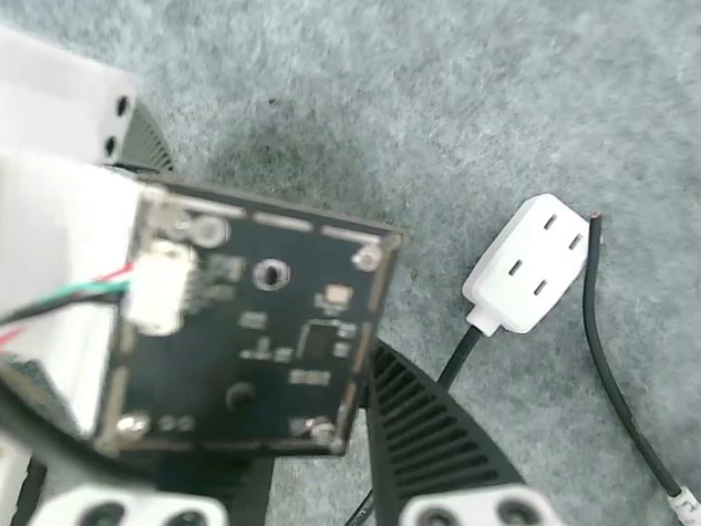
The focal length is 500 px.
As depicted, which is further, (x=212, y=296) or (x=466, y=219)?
(x=466, y=219)

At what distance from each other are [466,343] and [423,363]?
1.9 centimetres

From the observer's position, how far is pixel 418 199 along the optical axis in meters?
0.200

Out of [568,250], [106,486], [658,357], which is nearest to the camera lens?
[106,486]

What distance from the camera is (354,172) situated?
0.200 m

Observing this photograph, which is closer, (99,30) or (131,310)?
(131,310)

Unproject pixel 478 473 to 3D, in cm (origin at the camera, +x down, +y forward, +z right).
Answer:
(3.6, 8.5, 2.2)

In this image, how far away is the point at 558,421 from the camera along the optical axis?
0.201 m

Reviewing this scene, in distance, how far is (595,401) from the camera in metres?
0.201

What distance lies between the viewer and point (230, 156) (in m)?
0.200

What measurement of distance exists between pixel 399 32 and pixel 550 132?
0.239 feet

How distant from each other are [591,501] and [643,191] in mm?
128

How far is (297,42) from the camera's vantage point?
20.0 centimetres

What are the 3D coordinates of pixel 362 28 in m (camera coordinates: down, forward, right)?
(-0.094, 0.200, 0.005)

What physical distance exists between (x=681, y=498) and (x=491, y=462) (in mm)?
172

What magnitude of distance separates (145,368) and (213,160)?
12.8 centimetres

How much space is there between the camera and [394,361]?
117mm

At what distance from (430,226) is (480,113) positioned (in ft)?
0.162

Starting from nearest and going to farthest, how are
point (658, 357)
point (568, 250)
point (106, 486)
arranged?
point (106, 486)
point (568, 250)
point (658, 357)

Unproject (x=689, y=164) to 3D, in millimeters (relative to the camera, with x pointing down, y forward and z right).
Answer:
(-40, 200, 137)

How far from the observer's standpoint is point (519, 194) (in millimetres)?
200

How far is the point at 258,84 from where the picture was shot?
200 mm

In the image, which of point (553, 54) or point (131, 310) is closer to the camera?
point (131, 310)
